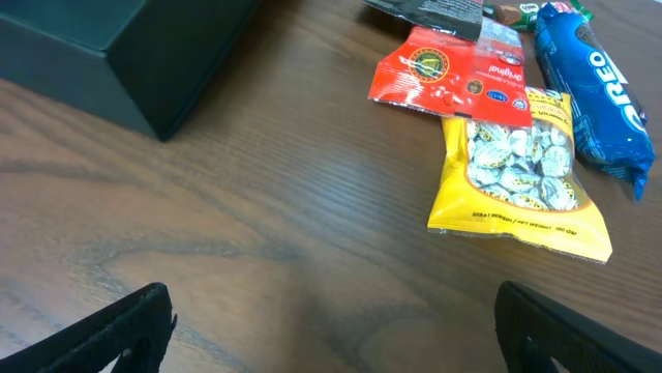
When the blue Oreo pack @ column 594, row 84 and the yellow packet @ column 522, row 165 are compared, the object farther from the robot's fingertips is the blue Oreo pack.
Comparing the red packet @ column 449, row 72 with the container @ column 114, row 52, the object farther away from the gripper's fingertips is the red packet.
